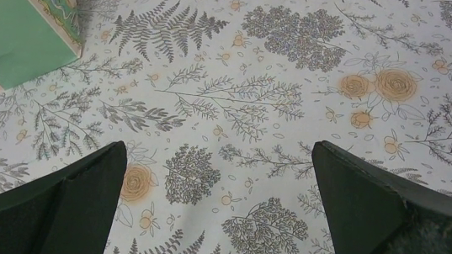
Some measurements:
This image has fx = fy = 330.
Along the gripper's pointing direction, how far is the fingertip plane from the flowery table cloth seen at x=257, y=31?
24.9 centimetres.
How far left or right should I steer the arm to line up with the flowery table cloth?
4.5 centimetres right.
